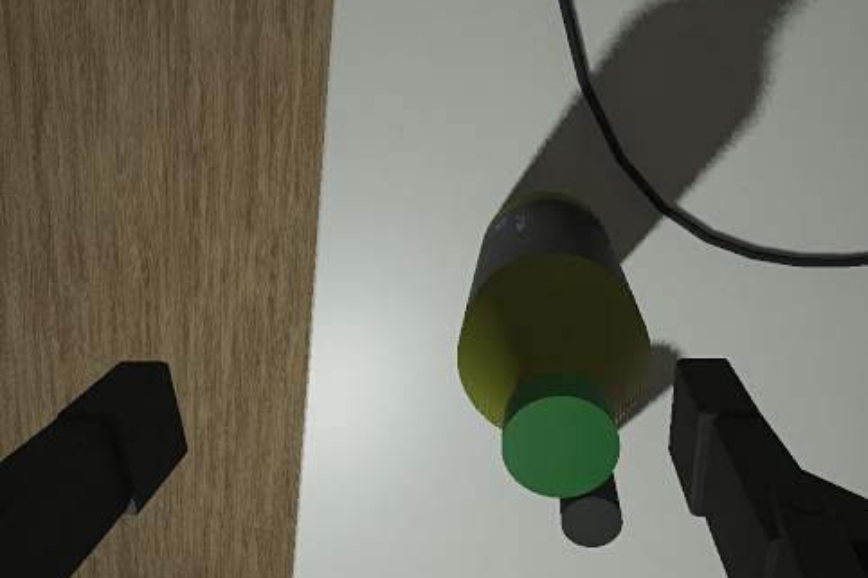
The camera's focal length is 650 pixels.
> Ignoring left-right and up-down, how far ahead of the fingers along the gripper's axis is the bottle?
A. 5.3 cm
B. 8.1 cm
A
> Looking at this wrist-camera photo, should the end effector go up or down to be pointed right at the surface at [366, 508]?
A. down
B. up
A
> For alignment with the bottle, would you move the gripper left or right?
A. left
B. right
B
